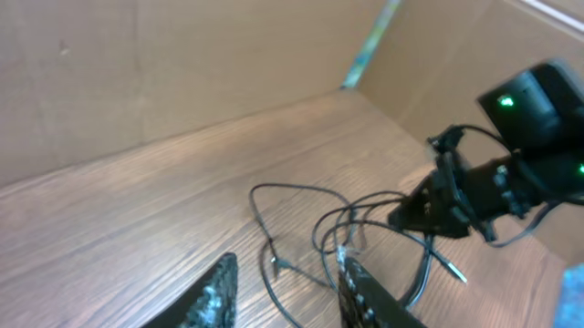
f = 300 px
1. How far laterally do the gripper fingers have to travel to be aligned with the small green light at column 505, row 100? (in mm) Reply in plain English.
I'd say 194 mm right.
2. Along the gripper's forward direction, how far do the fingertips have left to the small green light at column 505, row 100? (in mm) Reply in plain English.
I'd say 196 mm.
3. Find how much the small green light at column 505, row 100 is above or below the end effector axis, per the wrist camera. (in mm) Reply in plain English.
You need 7 mm up.
